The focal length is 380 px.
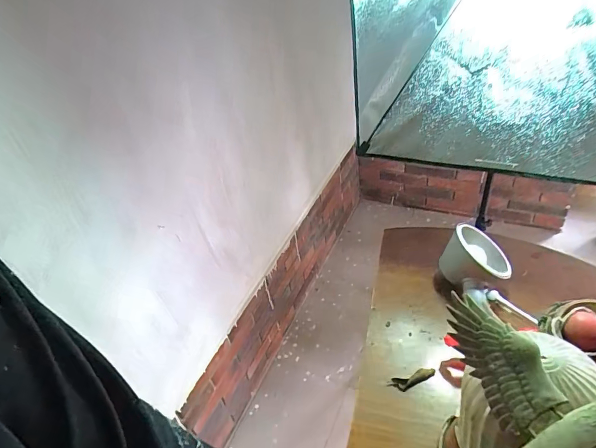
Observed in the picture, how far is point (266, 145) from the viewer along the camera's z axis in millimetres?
1062

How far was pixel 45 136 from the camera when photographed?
642 mm

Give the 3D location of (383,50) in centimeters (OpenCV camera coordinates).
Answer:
(14.3, -29.1, 64.4)

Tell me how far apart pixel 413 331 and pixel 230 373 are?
2.288ft

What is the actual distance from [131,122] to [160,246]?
0.901 feet

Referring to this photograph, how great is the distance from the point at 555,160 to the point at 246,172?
692mm

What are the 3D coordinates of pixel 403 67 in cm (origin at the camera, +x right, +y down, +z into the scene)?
(18.7, -27.7, 68.2)

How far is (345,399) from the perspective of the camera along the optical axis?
1.305 meters

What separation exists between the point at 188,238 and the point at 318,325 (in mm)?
830

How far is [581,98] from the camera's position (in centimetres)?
61.8

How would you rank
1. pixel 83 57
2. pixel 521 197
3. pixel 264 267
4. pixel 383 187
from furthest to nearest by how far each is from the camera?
1. pixel 383 187
2. pixel 521 197
3. pixel 264 267
4. pixel 83 57

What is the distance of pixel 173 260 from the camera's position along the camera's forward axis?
915mm

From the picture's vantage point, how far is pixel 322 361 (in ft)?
4.731

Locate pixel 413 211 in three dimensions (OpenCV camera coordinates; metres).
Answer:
(0.599, -0.066, 1.990)

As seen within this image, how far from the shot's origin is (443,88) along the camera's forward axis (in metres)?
0.684

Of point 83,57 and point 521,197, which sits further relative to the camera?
point 521,197

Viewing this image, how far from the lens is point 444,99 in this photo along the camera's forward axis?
0.689 meters

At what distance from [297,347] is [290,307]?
0.155 m

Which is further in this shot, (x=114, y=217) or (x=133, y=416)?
(x=114, y=217)

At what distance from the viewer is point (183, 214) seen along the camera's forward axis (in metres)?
0.887

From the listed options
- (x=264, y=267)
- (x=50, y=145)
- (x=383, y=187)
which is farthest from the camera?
(x=383, y=187)

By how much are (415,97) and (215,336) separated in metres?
0.821

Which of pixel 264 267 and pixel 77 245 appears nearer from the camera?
pixel 77 245
